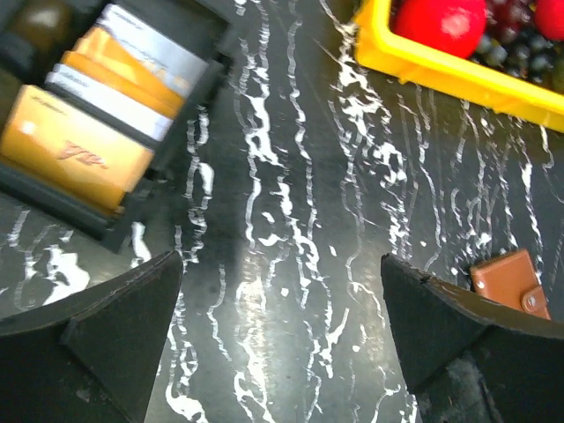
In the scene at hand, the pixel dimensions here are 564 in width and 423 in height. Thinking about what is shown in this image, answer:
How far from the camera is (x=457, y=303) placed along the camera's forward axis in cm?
8.9

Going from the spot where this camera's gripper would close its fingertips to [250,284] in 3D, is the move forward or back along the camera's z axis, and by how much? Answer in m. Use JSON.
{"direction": "forward", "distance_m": 0.150}

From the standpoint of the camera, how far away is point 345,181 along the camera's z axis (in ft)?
1.089

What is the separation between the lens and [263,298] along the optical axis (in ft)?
0.989

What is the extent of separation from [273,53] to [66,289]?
26.6 cm

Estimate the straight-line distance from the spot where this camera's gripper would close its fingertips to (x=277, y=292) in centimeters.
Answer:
16.4

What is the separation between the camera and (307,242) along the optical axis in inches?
12.46

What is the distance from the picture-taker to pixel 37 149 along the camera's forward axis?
0.791 ft

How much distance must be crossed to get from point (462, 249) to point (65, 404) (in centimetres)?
38.0

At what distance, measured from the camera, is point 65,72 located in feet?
0.797

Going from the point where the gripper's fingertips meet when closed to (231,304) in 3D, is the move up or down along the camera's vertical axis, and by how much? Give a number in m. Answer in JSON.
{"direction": "down", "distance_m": 0.057}

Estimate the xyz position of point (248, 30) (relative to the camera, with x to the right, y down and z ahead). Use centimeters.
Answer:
(-3.1, -16.9, 31.3)

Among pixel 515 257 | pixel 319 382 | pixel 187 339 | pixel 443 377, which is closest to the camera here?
pixel 443 377

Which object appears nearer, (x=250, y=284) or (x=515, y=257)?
(x=250, y=284)

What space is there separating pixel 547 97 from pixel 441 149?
0.104m

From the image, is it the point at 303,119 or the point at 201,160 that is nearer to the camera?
the point at 201,160

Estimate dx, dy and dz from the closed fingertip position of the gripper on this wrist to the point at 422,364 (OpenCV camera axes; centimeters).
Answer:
(4.4, 2.6, -4.6)

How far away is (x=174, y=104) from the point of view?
0.269 metres

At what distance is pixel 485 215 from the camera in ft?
1.246

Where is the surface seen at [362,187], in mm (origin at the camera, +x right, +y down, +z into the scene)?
(78, -27, 337)

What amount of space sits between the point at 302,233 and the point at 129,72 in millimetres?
192

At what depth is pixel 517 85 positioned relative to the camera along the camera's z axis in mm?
320

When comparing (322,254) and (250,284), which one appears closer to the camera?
(250,284)

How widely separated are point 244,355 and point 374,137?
24.0 cm

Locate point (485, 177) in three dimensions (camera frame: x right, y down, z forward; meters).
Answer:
(0.227, -0.042, 0.383)

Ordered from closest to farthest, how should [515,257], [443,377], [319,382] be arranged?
[443,377], [319,382], [515,257]

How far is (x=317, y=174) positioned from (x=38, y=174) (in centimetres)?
22.3
